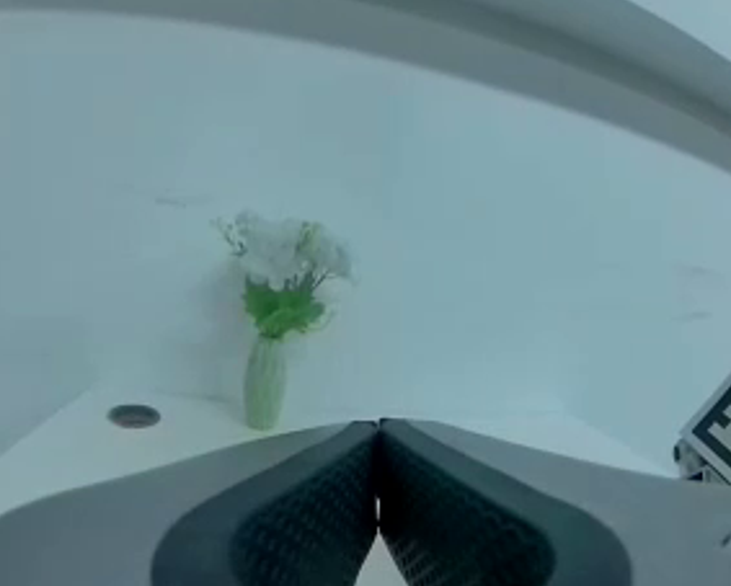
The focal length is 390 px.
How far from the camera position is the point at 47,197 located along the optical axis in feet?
1.673

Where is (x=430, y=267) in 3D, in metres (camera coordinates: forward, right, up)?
(0.625, 0.104, 0.041)

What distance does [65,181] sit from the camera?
0.512 meters

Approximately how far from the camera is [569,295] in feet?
2.233

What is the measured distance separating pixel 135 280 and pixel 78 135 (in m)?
0.249

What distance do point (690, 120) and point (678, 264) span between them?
14.02 inches

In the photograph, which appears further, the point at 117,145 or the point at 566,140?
the point at 566,140

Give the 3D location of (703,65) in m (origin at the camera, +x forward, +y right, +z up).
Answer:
(0.567, 0.723, 0.452)

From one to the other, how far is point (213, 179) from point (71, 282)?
0.280 m

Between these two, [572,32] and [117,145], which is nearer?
[117,145]

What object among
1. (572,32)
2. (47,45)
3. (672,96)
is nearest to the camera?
(47,45)

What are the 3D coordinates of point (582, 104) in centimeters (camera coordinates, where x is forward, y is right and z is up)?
(63.8, 42.8, 35.8)

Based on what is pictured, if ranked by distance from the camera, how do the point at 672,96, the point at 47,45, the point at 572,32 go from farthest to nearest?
the point at 672,96 → the point at 572,32 → the point at 47,45

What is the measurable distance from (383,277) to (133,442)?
0.414 metres

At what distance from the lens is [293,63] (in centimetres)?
54.5

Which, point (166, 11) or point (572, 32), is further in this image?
point (572, 32)

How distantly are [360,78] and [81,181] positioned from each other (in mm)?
475

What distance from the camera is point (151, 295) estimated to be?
0.559 meters

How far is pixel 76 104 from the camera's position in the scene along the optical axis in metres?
0.496

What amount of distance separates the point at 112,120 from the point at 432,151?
1.705ft

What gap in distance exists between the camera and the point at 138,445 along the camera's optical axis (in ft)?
1.421

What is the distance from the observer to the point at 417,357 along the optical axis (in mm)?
642

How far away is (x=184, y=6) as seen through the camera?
1.643 feet
